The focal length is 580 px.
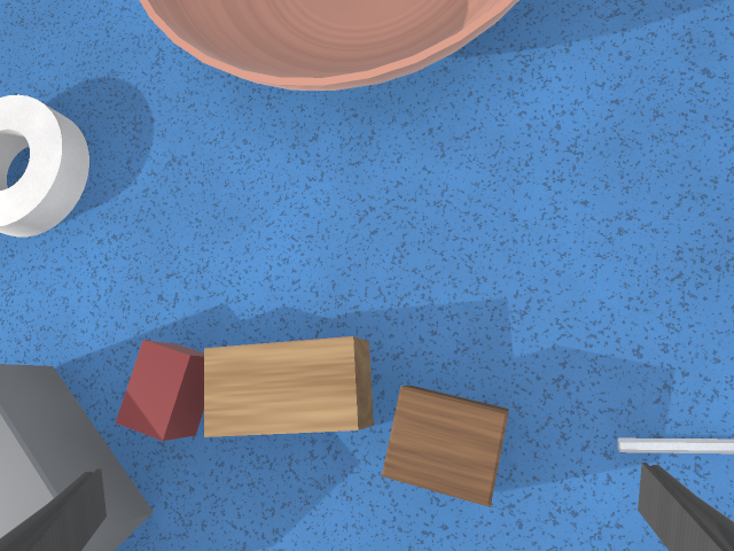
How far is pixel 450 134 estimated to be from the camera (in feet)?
0.836

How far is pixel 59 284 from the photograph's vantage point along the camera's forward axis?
0.288 metres

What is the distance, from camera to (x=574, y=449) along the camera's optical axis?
0.221m

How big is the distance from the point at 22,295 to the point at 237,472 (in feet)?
0.476

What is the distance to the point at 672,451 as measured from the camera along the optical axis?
0.210 meters

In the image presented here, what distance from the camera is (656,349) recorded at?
221 millimetres

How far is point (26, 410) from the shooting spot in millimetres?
240

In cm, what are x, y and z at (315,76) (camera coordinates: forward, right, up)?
(24.8, -2.2, 8.5)

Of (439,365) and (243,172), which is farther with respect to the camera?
(243,172)

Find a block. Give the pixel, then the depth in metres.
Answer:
(446, 444), 0.205 metres

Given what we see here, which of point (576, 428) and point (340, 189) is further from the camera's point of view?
point (340, 189)

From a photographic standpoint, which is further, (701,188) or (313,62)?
(313,62)

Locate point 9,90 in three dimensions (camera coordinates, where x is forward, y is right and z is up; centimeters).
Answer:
(31.8, -19.5, 10.1)

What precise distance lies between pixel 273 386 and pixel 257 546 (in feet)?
0.238

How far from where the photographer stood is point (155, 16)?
9.19 inches

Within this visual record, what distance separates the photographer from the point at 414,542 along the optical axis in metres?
0.228

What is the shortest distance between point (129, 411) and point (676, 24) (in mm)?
276

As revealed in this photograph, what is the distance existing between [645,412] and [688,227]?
7.3cm
